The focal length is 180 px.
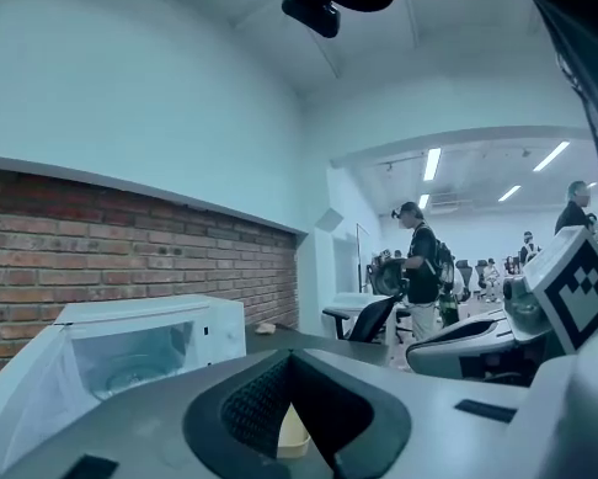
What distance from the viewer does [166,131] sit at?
2.056 feet

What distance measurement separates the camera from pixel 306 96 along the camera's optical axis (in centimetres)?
191.2

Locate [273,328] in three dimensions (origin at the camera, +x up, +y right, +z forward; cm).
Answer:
(-48.0, -13.4, 92.9)

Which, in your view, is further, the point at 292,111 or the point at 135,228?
the point at 292,111

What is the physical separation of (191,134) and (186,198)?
1.022ft

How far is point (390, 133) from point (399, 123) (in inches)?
4.95

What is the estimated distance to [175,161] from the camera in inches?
26.03

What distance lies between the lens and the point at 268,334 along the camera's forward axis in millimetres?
884

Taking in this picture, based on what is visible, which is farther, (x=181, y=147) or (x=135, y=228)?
(x=181, y=147)

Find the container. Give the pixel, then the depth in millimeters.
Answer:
[291, 431], 238 millimeters

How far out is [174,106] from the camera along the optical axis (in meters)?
0.654

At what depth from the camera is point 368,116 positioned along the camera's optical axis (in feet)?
5.068

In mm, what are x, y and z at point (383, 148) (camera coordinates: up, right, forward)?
(817, 748, 1530)

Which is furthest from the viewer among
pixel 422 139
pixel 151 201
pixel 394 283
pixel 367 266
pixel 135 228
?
pixel 367 266

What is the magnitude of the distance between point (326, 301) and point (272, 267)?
2.090 ft

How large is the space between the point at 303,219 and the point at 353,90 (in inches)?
57.57

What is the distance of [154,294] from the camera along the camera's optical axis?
626 millimetres

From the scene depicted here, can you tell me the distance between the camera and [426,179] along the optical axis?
132.39 inches
